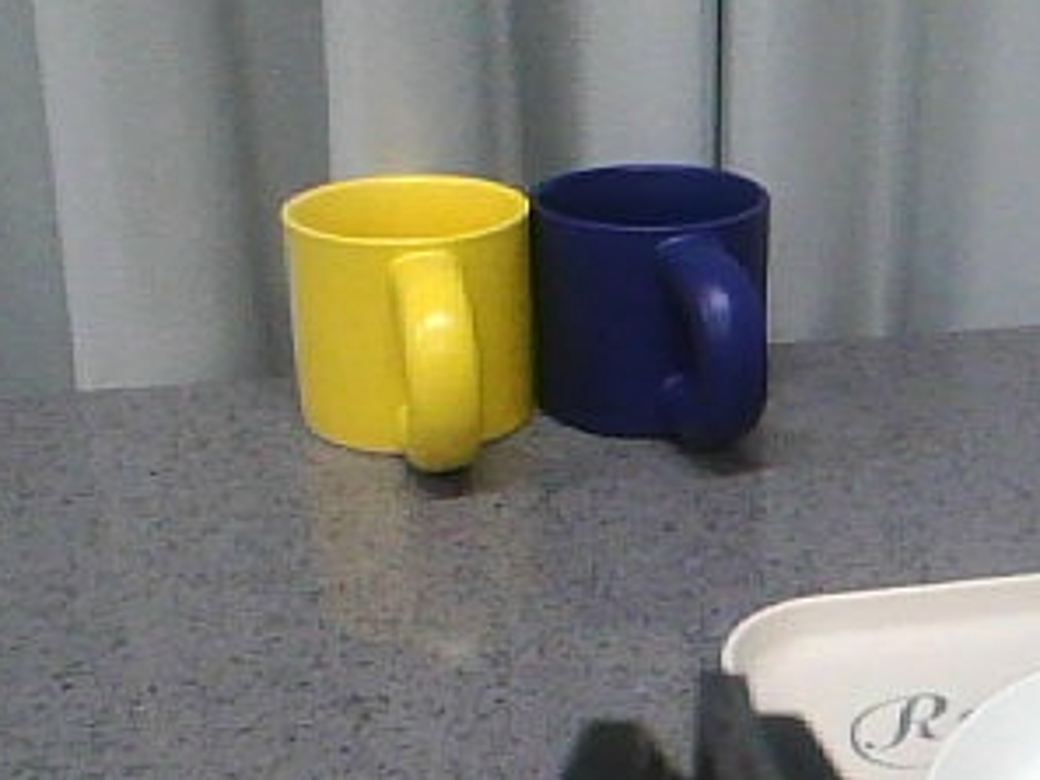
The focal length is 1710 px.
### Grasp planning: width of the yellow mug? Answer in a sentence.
It's about 8.3 cm across.

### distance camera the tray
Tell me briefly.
About 47.5 cm from the camera.

